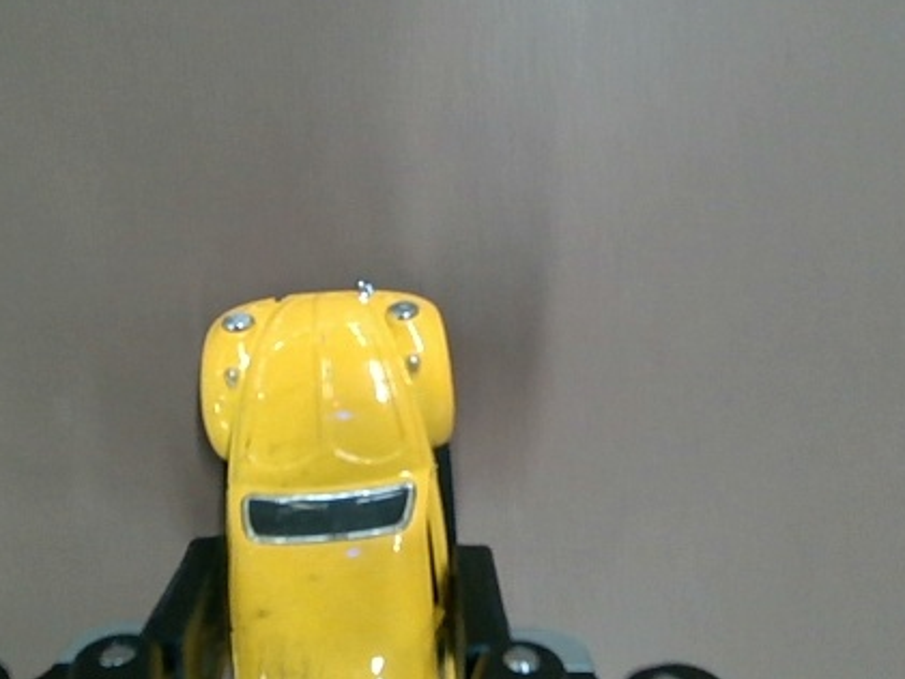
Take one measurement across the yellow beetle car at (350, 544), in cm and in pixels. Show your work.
Actual span ~ 3.7 cm
Endpoints: (229, 554), (450, 536)
Span in pixels = sqrt((450 - 229)**2 + (554 - 536)**2) = 222 px
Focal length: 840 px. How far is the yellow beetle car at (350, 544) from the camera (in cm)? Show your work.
Distance from the camera = focal length * actual span / span in pixels = 840 * 3.7 / 222 = 14.0 cm
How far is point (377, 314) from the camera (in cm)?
14.4
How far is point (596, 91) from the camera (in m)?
0.166
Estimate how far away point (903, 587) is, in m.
0.170
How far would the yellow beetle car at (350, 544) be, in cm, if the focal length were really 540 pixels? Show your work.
Distance from the camera = focal length * actual span / span in pixels = 540 * 3.7 / 222 = 9.0 cm
